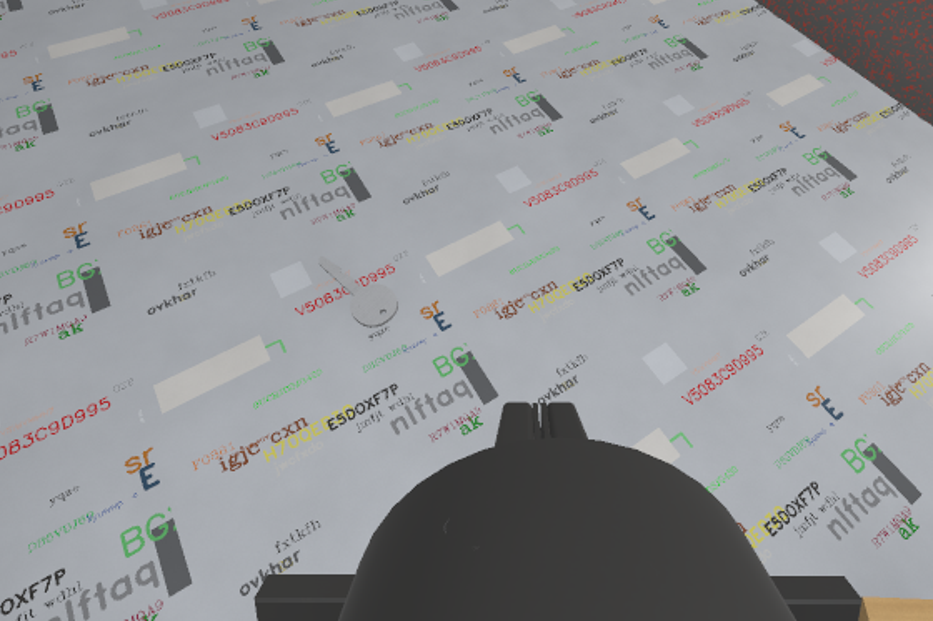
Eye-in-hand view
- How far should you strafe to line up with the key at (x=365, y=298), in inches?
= 3.5 to the left
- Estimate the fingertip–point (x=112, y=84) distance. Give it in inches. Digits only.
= 15.9
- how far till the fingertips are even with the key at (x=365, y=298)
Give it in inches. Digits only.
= 5.5
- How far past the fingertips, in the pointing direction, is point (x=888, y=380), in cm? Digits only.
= 13.0
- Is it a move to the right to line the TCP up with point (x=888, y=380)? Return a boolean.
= true
